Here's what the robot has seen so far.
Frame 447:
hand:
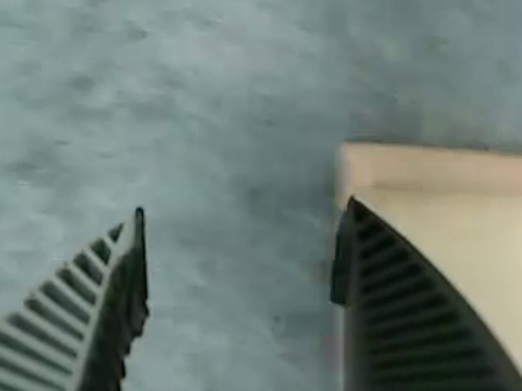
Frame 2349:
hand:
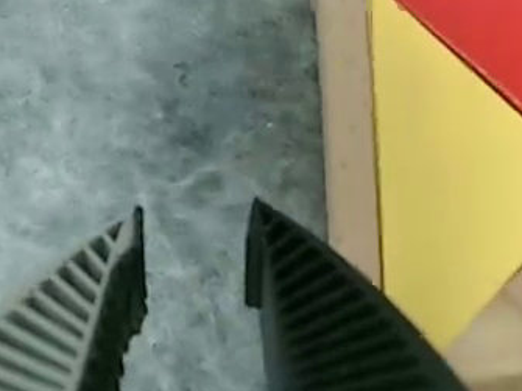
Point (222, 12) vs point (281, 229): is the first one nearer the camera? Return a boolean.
False

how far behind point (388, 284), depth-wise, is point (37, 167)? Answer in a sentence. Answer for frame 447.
Relative to the camera, point (37, 167) is deeper than point (388, 284) by 7.4 cm.

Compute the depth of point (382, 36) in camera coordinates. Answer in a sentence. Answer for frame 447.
Looking through the camera, point (382, 36) is about 20.3 cm away.

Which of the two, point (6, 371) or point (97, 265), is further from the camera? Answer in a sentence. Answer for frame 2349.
Given point (6, 371) and point (97, 265), the farther one from the lens is point (97, 265).

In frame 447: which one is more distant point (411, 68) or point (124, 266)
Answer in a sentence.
In terms of distance to the camera, between point (411, 68) and point (124, 266) the larger belongs to point (411, 68).

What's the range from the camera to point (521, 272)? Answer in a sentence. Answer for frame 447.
Judging by eye, point (521, 272) is 20.2 cm from the camera.

